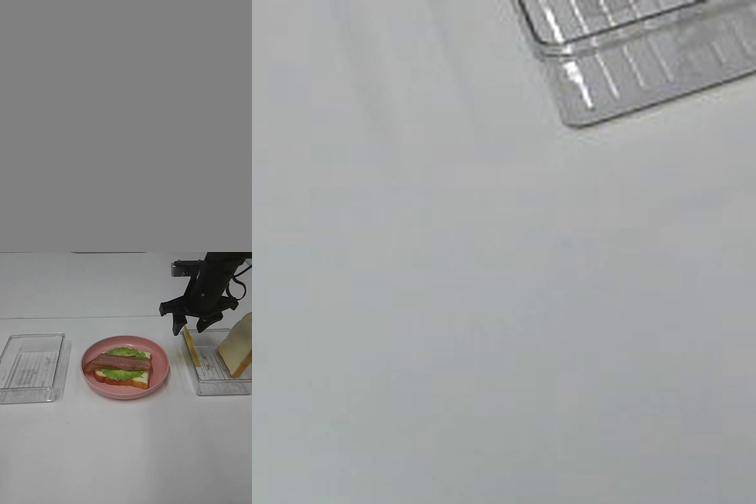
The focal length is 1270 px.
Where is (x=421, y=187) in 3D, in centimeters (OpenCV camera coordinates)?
(-3.0, -2.4, 46.9)

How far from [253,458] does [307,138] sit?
13.0 centimetres

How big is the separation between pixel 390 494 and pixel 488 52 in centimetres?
18.5

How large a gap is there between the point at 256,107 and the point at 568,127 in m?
0.122

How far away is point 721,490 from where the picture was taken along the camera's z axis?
1.251ft

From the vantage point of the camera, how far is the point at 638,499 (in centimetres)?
38.4

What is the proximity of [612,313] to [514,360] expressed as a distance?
0.035m

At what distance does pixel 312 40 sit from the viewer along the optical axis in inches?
20.57

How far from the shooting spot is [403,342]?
43.0 cm

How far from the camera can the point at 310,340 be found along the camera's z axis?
437 millimetres

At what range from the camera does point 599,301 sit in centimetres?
42.7

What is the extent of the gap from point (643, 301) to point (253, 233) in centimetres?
14.2

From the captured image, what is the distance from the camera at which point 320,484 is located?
40.5 cm

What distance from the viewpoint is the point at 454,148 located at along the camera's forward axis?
0.477 m

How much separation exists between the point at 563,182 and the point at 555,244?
0.090ft

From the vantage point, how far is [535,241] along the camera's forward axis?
446mm

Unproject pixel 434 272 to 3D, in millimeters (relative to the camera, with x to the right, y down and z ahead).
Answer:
(-23, 7, 445)

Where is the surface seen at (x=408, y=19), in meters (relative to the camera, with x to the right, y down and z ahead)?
(-0.039, -0.095, 0.522)
